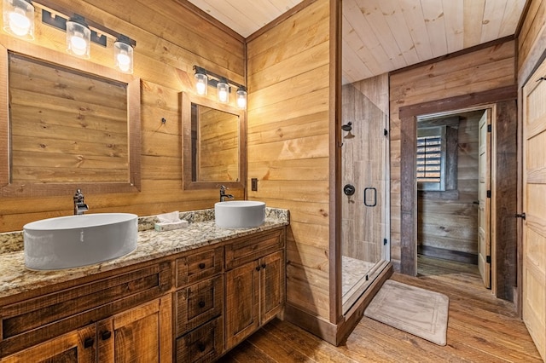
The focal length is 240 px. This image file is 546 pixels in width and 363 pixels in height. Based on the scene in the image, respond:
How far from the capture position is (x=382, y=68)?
297 centimetres

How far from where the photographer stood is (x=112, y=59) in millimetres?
1480

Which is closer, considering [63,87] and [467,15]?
[63,87]

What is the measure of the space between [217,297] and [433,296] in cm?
222

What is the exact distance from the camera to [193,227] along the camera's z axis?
1679 mm

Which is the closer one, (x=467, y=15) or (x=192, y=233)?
(x=192, y=233)

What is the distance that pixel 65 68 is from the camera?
131cm

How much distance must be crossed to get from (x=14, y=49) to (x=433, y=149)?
446cm

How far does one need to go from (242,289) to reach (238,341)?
33 centimetres

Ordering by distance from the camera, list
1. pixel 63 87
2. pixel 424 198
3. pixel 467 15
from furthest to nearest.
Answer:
pixel 424 198 → pixel 467 15 → pixel 63 87

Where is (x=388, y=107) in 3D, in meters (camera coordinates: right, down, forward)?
(1.50, -0.96, 3.07)

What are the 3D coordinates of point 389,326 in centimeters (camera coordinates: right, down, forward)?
(94, 117, 190)

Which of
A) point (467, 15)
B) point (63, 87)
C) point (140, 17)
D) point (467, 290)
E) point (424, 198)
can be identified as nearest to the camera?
point (63, 87)

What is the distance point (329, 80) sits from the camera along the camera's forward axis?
66.8 inches

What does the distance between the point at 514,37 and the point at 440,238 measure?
8.47 feet

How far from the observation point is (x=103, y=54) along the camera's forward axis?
145cm

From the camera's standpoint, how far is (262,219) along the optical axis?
5.65 ft

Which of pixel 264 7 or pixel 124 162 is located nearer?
pixel 124 162

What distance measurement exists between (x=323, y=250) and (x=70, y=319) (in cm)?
143

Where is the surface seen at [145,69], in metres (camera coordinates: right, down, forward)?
(-0.88, -0.77, 1.63)

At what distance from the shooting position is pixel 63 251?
93cm

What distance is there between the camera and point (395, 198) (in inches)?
118

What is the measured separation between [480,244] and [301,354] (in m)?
2.66
